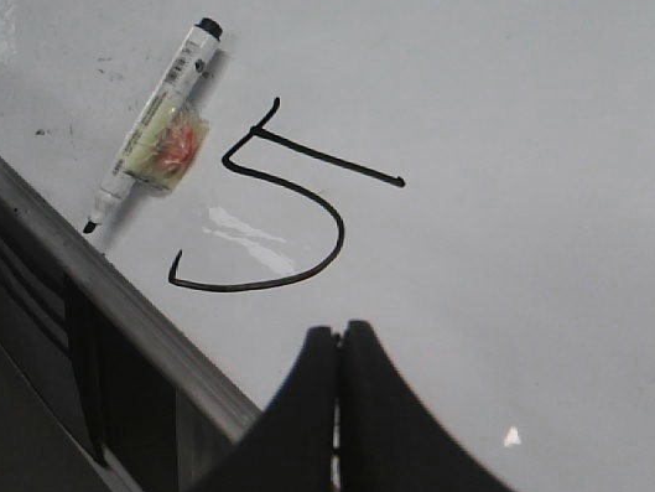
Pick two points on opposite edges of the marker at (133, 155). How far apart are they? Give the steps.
Actual size ~ 13.9 cm
Edges: (86, 234), (214, 21)
Apparent size = sqrt((214 - 86)**2 + (234 - 21)**2) = 249 px
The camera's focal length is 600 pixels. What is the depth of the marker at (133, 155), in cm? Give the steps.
Distance from the camera = focal length * actual size / apparent size = 600 * 13.9 / 249 = 33.5 cm
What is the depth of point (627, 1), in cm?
26.7
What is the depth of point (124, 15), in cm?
39.8
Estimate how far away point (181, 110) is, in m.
0.337
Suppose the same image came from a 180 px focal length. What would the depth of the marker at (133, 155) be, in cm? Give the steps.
Distance from the camera = focal length * actual size / apparent size = 180 * 13.9 / 249 = 10.0 cm
